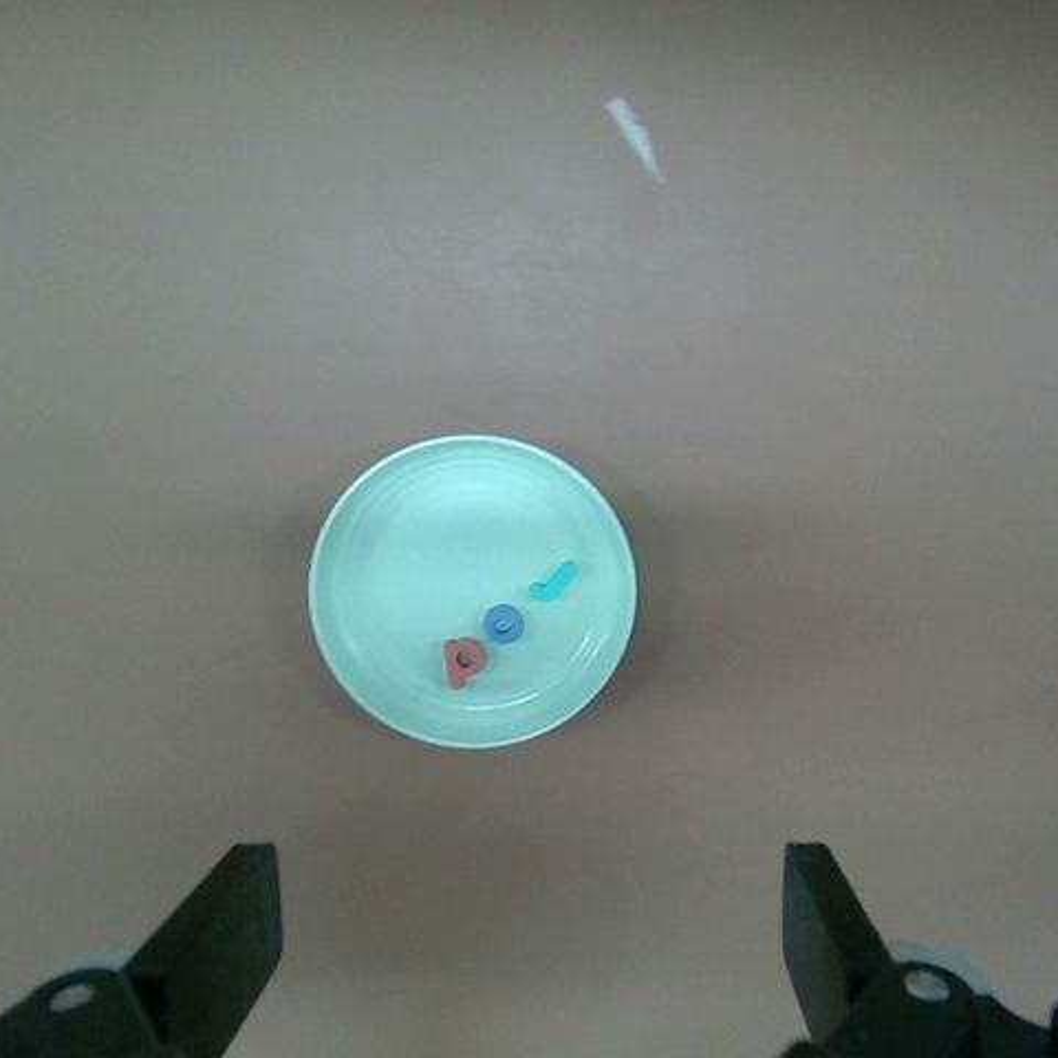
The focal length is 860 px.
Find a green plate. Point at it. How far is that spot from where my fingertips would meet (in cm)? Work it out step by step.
Where the fingertips would meet: at (535, 861), depth: about 16.4 cm
Green plate: at (457, 523), depth: about 53.2 cm
Ahead = object depth - fingertip depth = 53.2 - 16.4 = 36.8 cm
Right of the fingertips: about -7.1 cm
Down from the fingertips: about -7.2 cm
Straight-line distance = sqrt(ahead^2 + right^2 + down^2) = sqrt(36.8^2 + (-7.1)^2 + (-7.2)^2) = 38.2 cm
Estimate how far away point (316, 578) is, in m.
0.51
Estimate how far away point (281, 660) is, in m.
0.55
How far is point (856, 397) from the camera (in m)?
0.54
